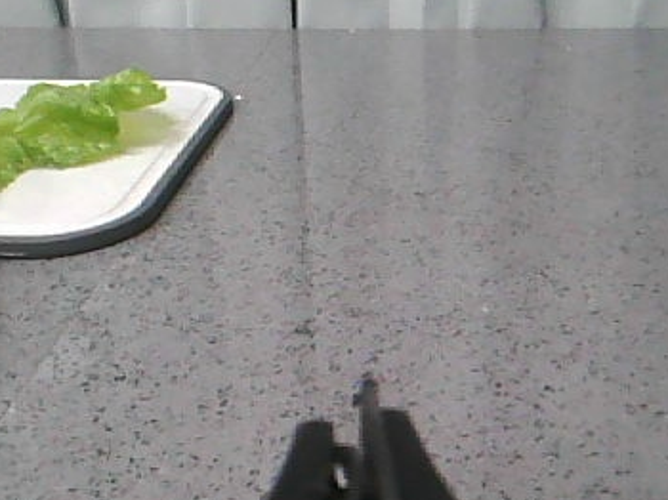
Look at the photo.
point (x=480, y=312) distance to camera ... 34 cm
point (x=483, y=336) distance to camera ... 32 cm
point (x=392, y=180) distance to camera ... 46 cm
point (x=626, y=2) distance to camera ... 73 cm
